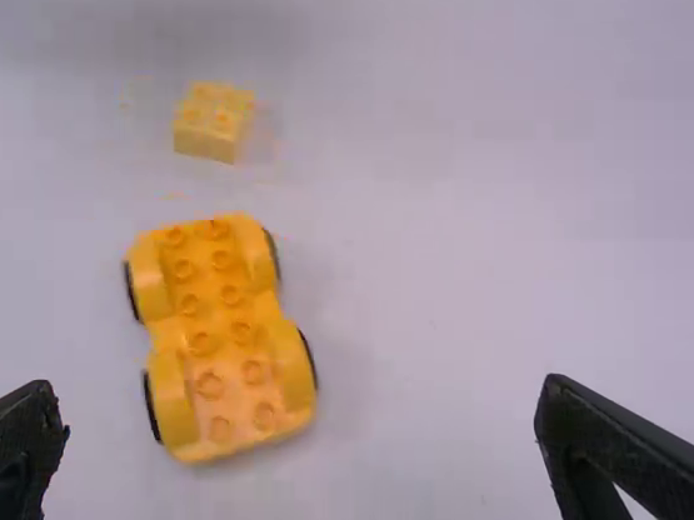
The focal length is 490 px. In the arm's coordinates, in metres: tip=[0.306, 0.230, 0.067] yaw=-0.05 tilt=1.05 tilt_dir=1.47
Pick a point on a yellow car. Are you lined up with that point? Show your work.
Yellow car: at (231, 373)
Going straight down, the gripper lands at: (274, 477)
Gap right in the image: about -0.017 m
Gap up in the image: about 0.032 m
Image right, in the arm's axes = (cos(yaw), sin(yaw)) = (cos(-0.05), sin(-0.05)) = (0.999, -0.050)
Image up, in the arm's axes = (-sin(yaw), cos(yaw)) = (0.050, 0.999)
Move = gap right * image right + gap up * image up = -0.017 * (0.999, -0.050) + 0.032 * (0.050, 0.999) = (-0.015, 0.033) m
New position = tip + move = (0.306, 0.230) + (-0.015, 0.033) = (0.291, 0.263) m
Length of the move = sqrt((-0.015)^2 + 0.033^2) = 0.036 m
Lined up (within 0.02 m)? 0.036 >= 0.02, so no
